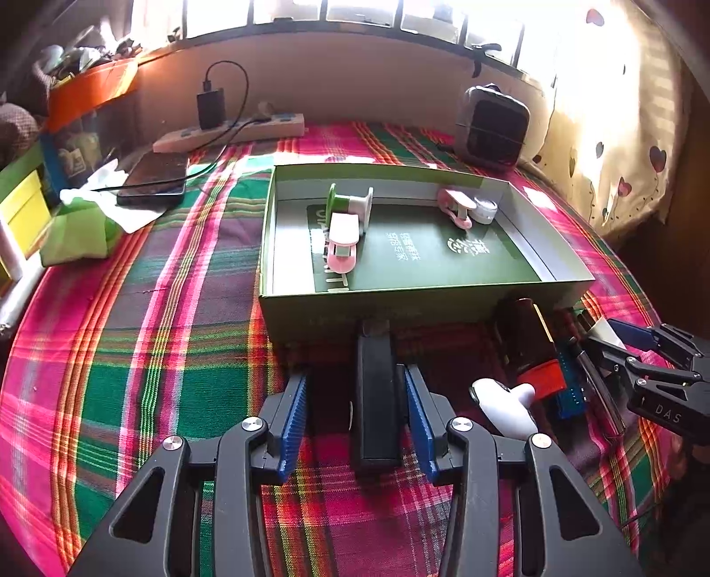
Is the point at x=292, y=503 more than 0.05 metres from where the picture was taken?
Yes.

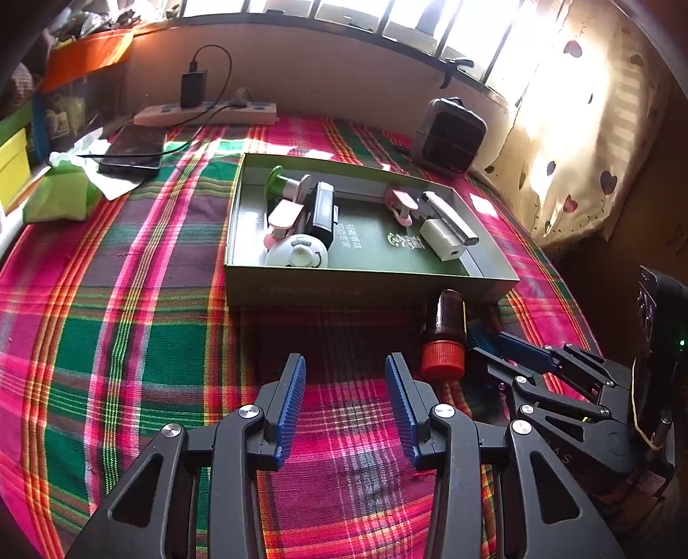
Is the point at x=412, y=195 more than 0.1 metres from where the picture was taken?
Yes.

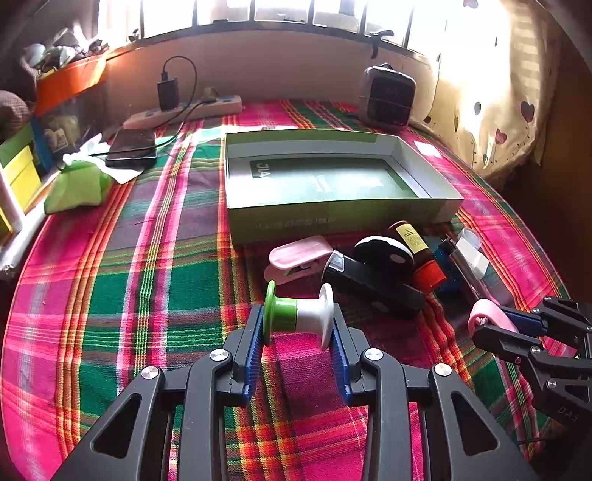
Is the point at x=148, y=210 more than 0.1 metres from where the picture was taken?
Yes.

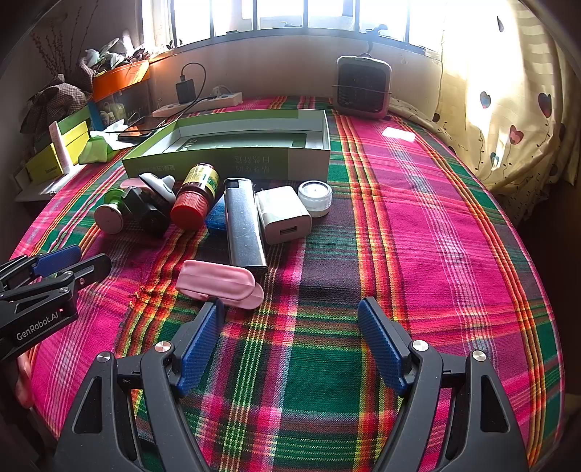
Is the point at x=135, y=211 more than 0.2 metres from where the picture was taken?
No.

